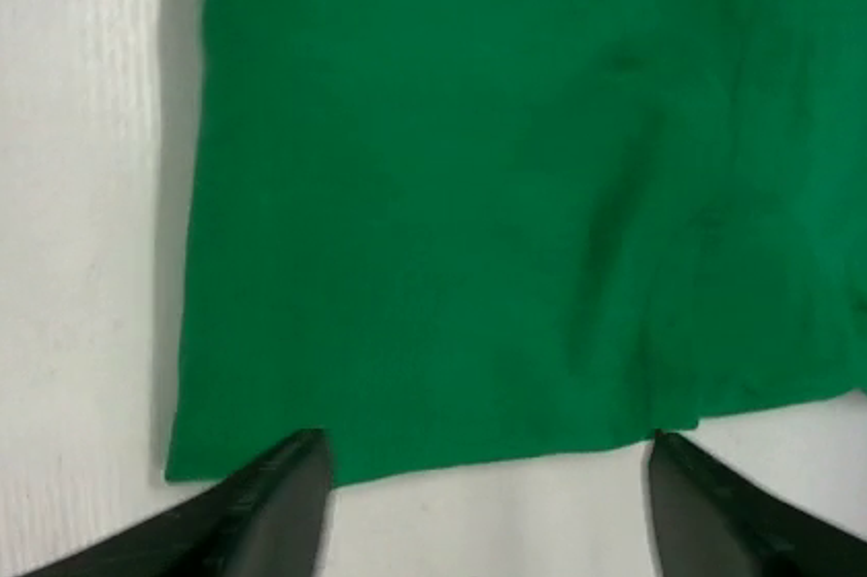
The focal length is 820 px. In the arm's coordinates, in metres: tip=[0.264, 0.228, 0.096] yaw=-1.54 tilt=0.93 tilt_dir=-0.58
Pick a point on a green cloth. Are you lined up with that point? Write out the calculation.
Green cloth: at (575, 147)
Going straight down, the gripper lands at: (286, 376)
Error right in the image ≈ 0.100 m
Error up in the image ≈ 0.064 m
Image right, in the arm's axes = (cos(yaw), sin(yaw)) = (cos(-1.54), sin(-1.54)) = (0.031, -1.000)
Image up, in the arm's axes = (-sin(yaw), cos(yaw)) = (1.000, 0.031)
Move = error right * image right + error up * image up = 0.100 * (0.031, -1.000) + 0.064 * (1.000, 0.031) = (0.067, -0.098) m
New position = tip + move = (0.264, 0.228) + (0.067, -0.098) = (0.331, 0.130) m
Length of the move = sqrt(0.067^2 + (-0.098)^2) = 0.119 m
Lined up (within 0.02 m)? 0.119 >= 0.02, so no
